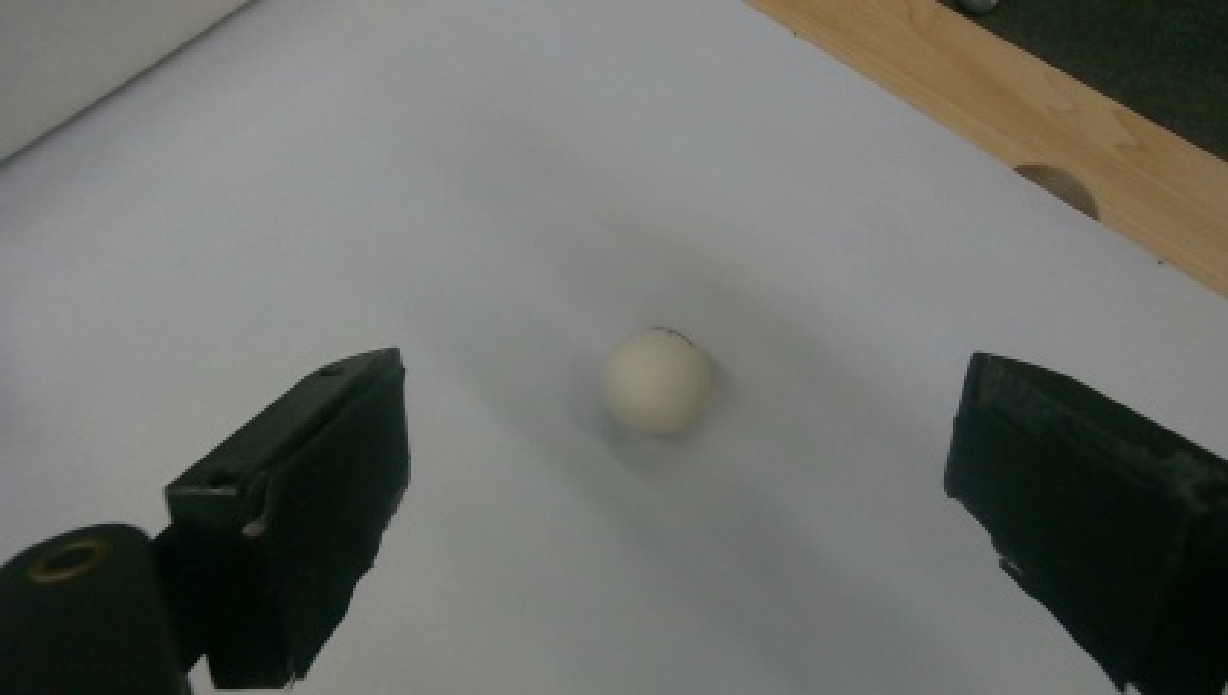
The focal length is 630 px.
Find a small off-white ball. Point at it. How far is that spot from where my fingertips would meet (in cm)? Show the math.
Where the fingertips would meet: at (662, 395), depth: about 11.2 cm
Small off-white ball: at (658, 369), depth: about 21.9 cm
Ahead = object depth - fingertip depth = 21.9 - 11.2 = 10.7 cm
Right of the fingertips: about 0.7 cm
Down from the fingertips: about -0.1 cm
Straight-line distance = sqrt(ahead^2 + right^2 + down^2) = sqrt(10.7^2 + 0.7^2 + (-0.1)^2) = 10.7 cm
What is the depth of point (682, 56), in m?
0.315
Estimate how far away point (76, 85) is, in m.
0.282
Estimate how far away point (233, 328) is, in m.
0.261
